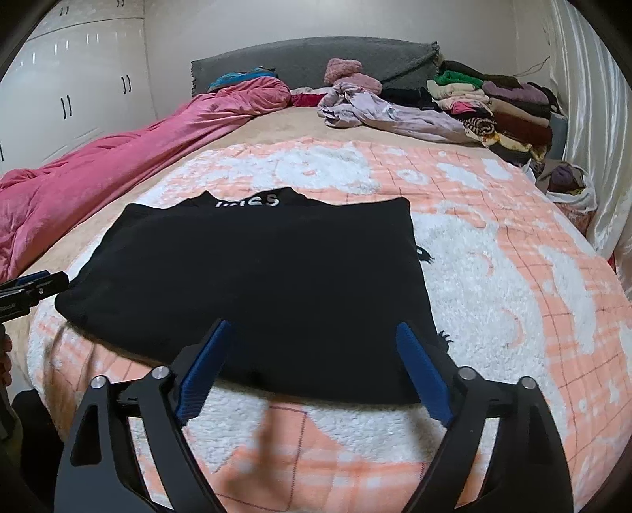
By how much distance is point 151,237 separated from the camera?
25.3 cm

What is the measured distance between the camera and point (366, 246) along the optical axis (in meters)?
0.226

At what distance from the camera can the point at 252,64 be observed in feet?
4.867

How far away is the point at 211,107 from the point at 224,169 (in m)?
0.638

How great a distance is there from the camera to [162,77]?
1.677 metres

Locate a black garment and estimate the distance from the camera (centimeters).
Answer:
[260,284], 20.5 centimeters

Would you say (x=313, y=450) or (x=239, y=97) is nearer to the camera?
(x=313, y=450)

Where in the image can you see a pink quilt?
(118, 154)

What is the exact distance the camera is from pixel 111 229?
27.5cm

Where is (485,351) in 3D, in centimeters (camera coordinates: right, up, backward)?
(13.2, -7.1, -14.3)

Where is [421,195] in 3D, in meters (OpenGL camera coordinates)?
(0.162, 0.096, -0.333)

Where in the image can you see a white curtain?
(585,117)

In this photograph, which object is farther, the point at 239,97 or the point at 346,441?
the point at 239,97

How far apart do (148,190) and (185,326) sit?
480mm

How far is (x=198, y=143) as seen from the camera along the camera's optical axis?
735 mm

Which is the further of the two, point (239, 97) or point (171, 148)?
point (239, 97)

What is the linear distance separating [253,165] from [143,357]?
0.424 metres

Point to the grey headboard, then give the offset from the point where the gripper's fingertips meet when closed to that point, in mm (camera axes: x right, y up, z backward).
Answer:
(316, 59), offset (14, 1603, -1289)

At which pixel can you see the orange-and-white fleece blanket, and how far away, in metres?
(513, 299), 0.174 metres

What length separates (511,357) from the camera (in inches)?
5.26

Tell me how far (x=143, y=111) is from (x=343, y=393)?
10.109 feet

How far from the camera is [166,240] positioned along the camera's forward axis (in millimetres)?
251
